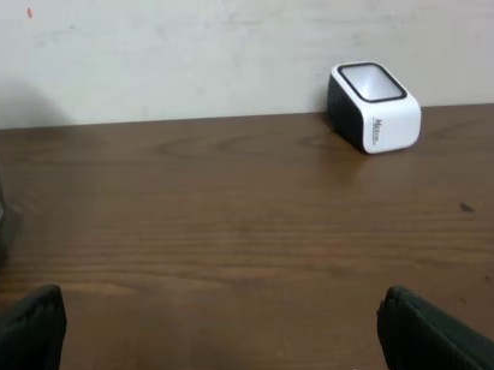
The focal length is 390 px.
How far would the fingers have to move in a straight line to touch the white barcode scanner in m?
0.441 m
